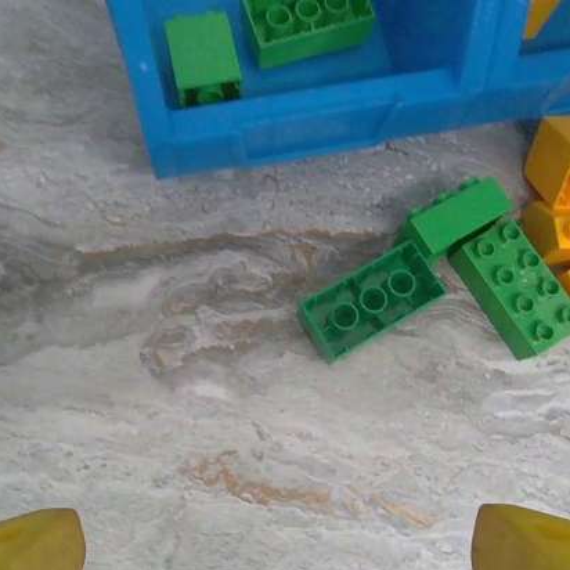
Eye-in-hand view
Q: Would shifting the gripper slightly leftward, as seen by the camera, bring it nearer to the small green brick located at (457, 215)?
A: No.
Q: From the camera's view, does the small green brick located at (457, 215) add to the count of things on the gripper's right side?
A: Yes.
Q: Scanning the photo from top to bottom, which of the bigger green brick located at (342, 317) or the small green brick located at (457, 215) would you reach first?
A: The small green brick.
Q: After spinning the image half a turn, is the blue tray located at (442, 65) on the left-hand side?
A: Yes.
